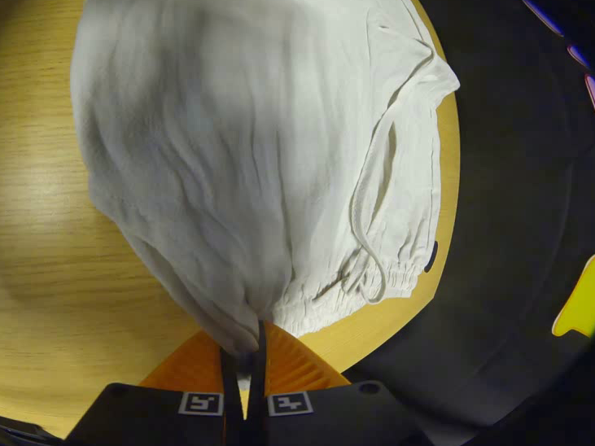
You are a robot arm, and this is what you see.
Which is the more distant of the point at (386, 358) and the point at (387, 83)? The point at (386, 358).
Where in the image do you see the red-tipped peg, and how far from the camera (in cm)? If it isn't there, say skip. skip
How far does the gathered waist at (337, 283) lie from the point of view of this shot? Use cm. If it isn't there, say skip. Roughly 20cm from the viewpoint.
